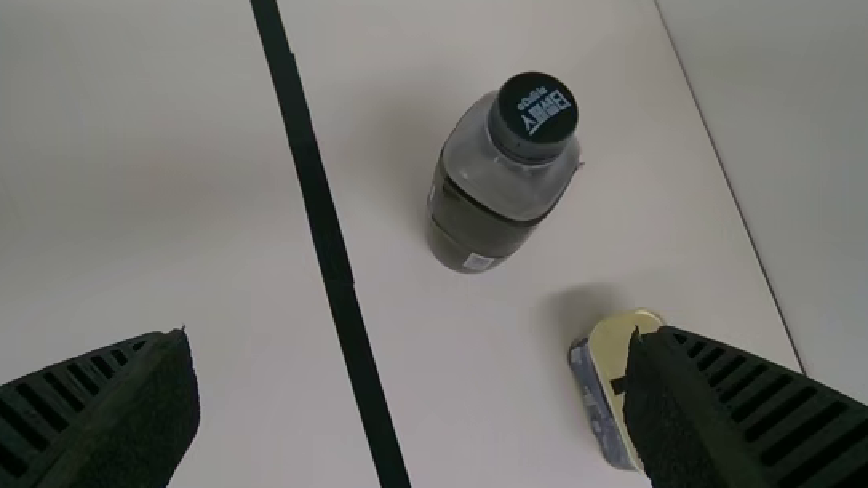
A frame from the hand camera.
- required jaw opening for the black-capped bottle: 64 mm
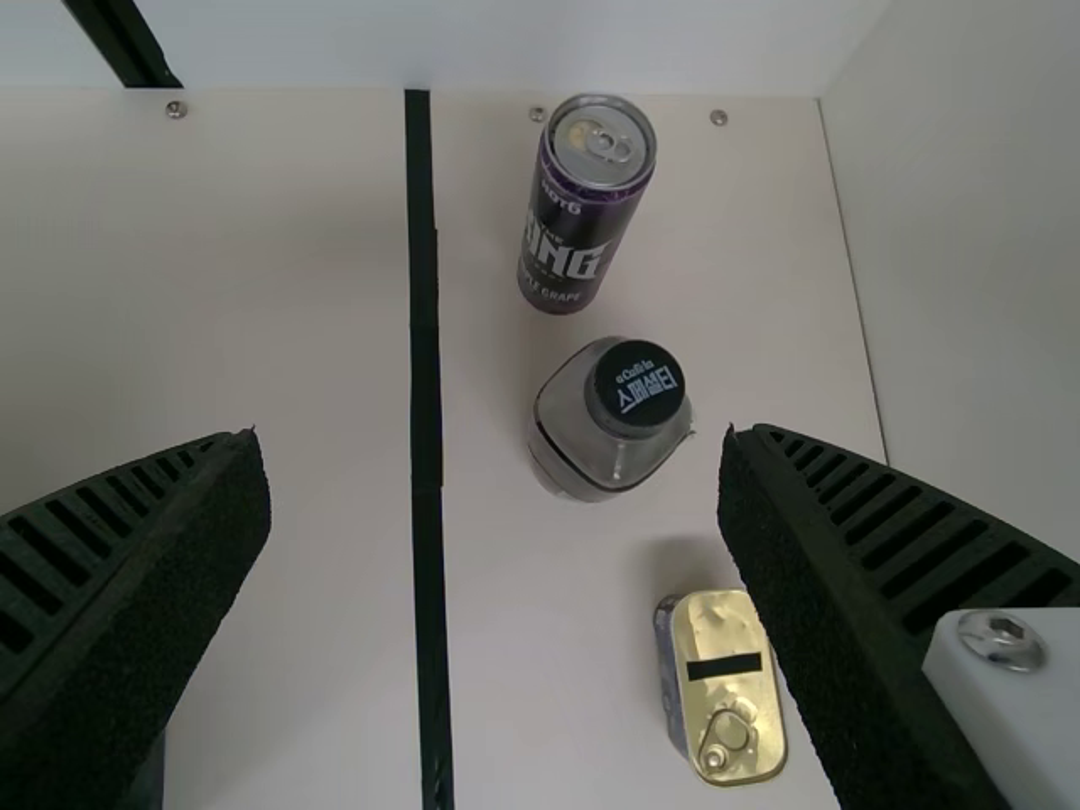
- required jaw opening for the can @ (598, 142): 55 mm
